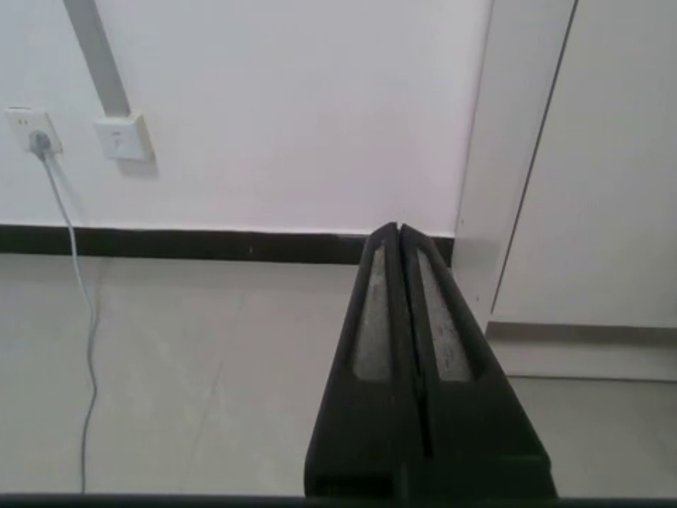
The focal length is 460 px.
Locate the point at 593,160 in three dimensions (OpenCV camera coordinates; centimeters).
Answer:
(24.8, -9.2, 43.5)

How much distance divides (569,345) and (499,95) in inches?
15.85

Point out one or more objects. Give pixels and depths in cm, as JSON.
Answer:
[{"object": "floor", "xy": [192, 381], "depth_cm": 69.1}]

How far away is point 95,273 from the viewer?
85.3cm

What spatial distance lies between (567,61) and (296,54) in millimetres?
380

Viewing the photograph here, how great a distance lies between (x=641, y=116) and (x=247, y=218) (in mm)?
598

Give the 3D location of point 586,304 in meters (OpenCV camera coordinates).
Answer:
(0.314, 0.064, 0.565)

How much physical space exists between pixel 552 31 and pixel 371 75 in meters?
0.31

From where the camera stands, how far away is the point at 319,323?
29.99 inches

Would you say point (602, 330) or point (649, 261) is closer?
point (649, 261)

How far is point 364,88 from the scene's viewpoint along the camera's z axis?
66.2 cm

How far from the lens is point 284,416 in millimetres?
647

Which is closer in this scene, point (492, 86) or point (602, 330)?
point (492, 86)

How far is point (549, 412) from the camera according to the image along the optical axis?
0.64 m

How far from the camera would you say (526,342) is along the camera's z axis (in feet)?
2.29

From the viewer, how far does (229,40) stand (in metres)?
0.64

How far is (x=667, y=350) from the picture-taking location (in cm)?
69.0
